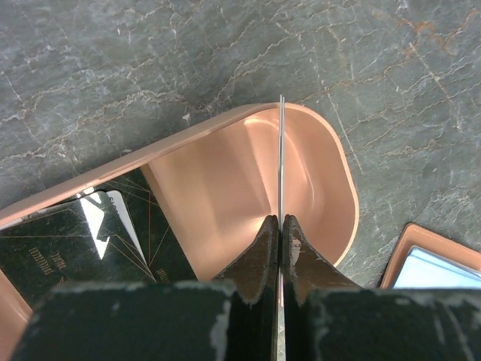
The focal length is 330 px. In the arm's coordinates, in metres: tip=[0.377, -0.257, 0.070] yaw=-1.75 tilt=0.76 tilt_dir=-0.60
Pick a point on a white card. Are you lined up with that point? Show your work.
White card: at (115, 195)
Spot straight below the gripper: (250, 196)
Gap right in the picture: about -0.072 m
Gap up in the picture: about 0.009 m
Picture right, in the arm's axes = (cos(yaw), sin(yaw)) = (cos(-1.75), sin(-1.75)) = (-0.178, -0.984)
Picture up, in the arm's axes = (-sin(yaw), cos(yaw)) = (0.984, -0.178)
Move = gap right * picture right + gap up * picture up = -0.072 * (-0.178, -0.984) + 0.009 * (0.984, -0.178) = (0.022, 0.069) m
New position = tip + move = (0.377, -0.257) + (0.022, 0.069) = (0.399, -0.188) m
Length of the move = sqrt(0.022^2 + 0.069^2) = 0.072 m
Lined up (within 0.02 m)? 0.072 >= 0.02, so no
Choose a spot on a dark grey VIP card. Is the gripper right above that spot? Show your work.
Dark grey VIP card: at (68, 244)
Spot straight below the gripper: (250, 196)
Gap right in the picture: about -0.093 m
Gap up in the picture: about -0.012 m
Picture right, in the arm's axes = (cos(yaw), sin(yaw)) = (cos(-1.75), sin(-1.75)) = (-0.178, -0.984)
Picture up, in the arm's axes = (-sin(yaw), cos(yaw)) = (0.984, -0.178)
Move = gap right * picture right + gap up * picture up = -0.093 * (-0.178, -0.984) + (-0.012) * (0.984, -0.178) = (0.005, 0.094) m
New position = tip + move = (0.377, -0.257) + (0.005, 0.094) = (0.382, -0.163) m
Length of the move = sqrt(0.005^2 + 0.094^2) = 0.094 m
Lined up (within 0.02 m)? 0.094 >= 0.02, so no
